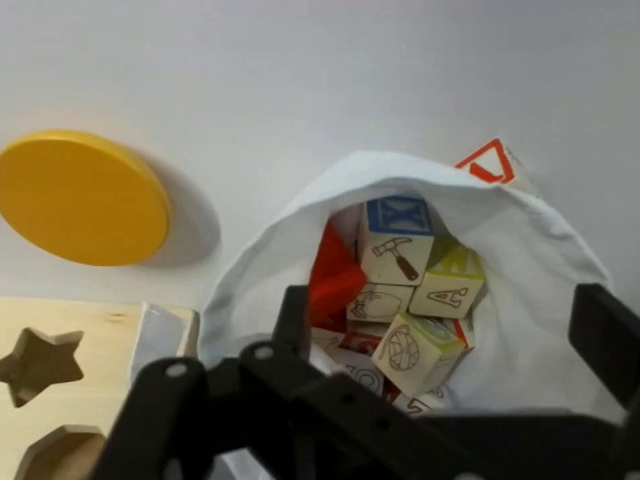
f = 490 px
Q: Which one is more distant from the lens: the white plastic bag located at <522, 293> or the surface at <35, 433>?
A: surface at <35, 433>
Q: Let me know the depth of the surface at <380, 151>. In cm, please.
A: 21.5
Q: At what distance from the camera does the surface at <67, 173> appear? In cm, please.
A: 20.5
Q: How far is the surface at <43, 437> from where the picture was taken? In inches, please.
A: 9.4
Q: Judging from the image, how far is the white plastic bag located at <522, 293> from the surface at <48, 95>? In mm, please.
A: 212
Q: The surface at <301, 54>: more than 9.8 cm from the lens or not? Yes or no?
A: yes
